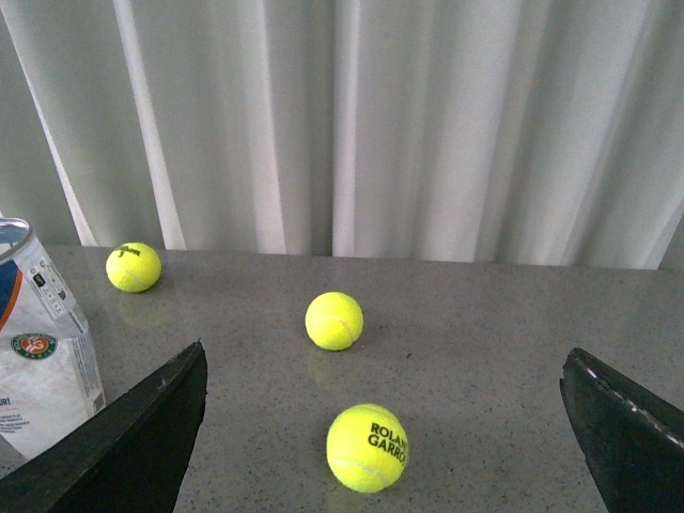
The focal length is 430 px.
- Q: in the gripper frame, how should the end effector translate to align with the can at 50,384?
Options: 0.230 m to the right, then 0.171 m up | 0.230 m to the left, then 0.171 m up | 0.230 m to the left, then 0.171 m down | 0.230 m to the right, then 0.171 m down
- 0.230 m to the left, then 0.171 m down
- How far is the ball at 367,444 in front of your fingers, counting only the gripper's forward direction?
Options: 0.242 m | 0.142 m | 0.048 m | 0.083 m
- 0.142 m
- gripper pushed 0.1 m where it points... still short of the can at 50,384?
Options: No | Yes
- Yes
- My hand camera: how far up or down to the ball at 367,444 from my aim?
Options: 0.222 m up | 0.222 m down
- 0.222 m down
